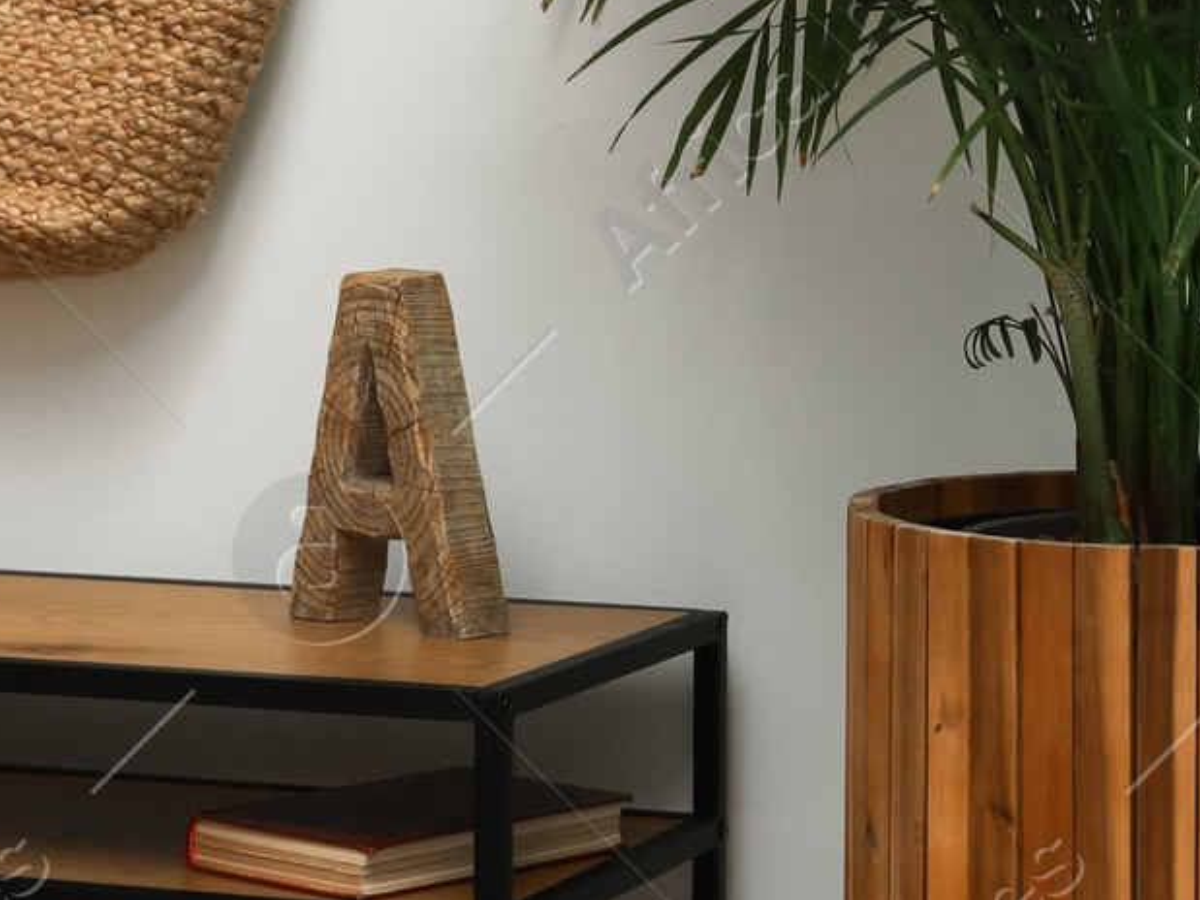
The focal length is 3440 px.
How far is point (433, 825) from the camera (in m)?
2.209
